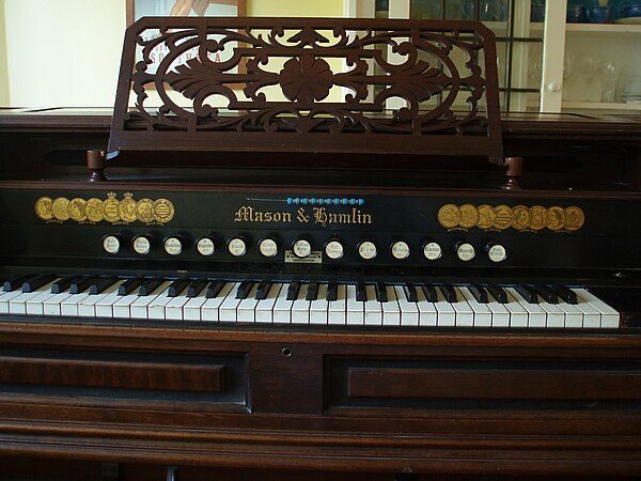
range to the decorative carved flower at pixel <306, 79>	1.3 m
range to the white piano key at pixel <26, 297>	1.2 m
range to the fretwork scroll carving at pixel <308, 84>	1.3 m
